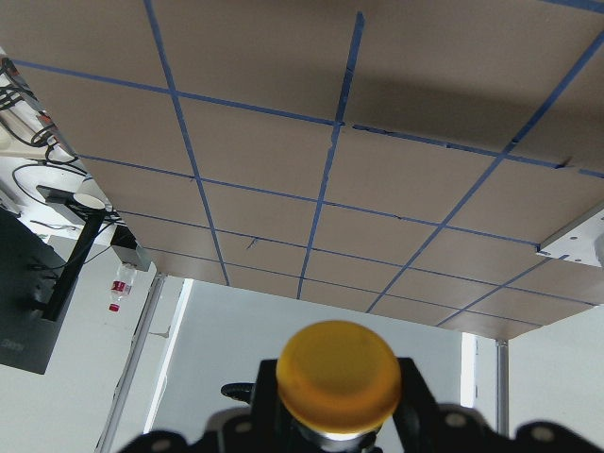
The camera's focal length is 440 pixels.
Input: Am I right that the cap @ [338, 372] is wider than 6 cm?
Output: no
